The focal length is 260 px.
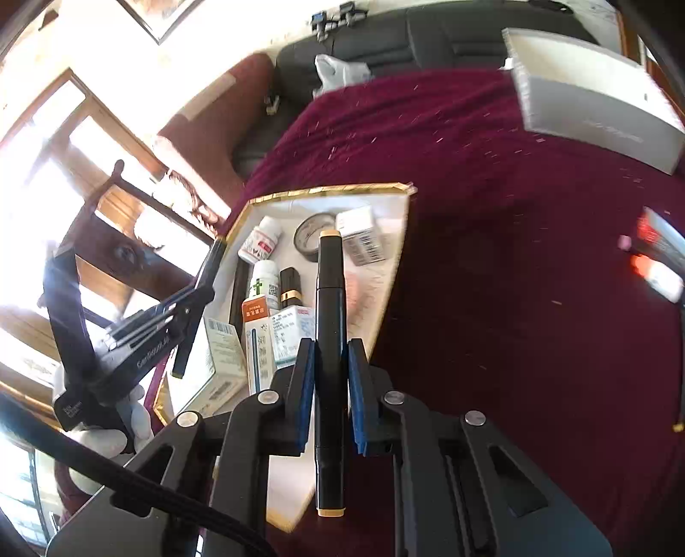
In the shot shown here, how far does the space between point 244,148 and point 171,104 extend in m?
1.534

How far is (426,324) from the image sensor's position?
0.671 ft

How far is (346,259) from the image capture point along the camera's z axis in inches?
10.65

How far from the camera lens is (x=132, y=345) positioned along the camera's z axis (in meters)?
0.138

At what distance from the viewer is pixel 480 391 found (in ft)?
0.524

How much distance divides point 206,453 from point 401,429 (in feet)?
0.201

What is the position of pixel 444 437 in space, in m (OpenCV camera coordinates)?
(0.036, 0.049, 0.067)

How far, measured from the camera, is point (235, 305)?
300 millimetres

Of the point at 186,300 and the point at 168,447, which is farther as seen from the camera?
the point at 186,300

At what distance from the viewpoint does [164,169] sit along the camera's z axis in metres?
2.571

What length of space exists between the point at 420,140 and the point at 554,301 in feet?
0.877

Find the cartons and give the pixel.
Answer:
[285, 330]

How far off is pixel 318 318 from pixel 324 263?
0.030 meters

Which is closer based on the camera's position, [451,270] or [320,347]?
[320,347]

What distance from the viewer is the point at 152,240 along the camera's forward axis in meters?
2.258

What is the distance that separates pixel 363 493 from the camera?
15.7 cm

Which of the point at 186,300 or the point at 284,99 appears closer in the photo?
the point at 186,300

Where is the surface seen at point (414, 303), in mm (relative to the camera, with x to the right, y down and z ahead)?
(74, 19, 218)
